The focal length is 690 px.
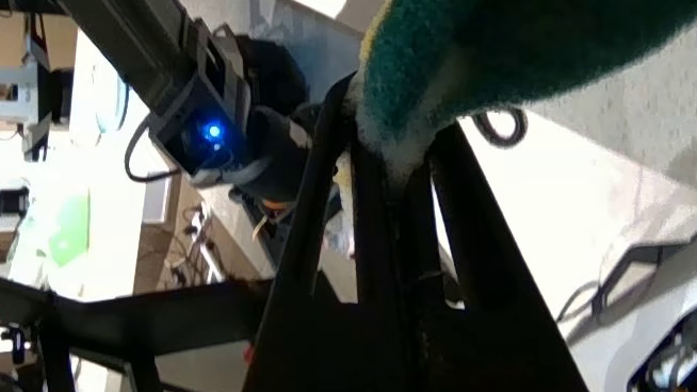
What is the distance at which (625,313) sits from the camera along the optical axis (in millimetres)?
1108

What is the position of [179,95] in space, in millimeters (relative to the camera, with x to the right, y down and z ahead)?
(-142, -86, 569)

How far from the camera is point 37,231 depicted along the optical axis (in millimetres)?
1706

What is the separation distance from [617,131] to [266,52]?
179.5 cm

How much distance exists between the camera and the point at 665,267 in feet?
3.420

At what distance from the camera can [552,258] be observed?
1342mm

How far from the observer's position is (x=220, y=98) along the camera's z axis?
1.942 ft

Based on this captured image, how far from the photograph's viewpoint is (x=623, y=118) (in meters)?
0.416

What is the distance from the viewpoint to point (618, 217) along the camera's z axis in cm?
123.7

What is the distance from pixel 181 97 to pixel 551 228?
0.957 metres

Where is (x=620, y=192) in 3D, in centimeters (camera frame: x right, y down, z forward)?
(48.2, -1.0, 123.6)

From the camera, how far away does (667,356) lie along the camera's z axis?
1.064 metres

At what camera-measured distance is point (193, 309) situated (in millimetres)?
328

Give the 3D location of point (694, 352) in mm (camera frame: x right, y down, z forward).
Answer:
(498, 221, 1030)
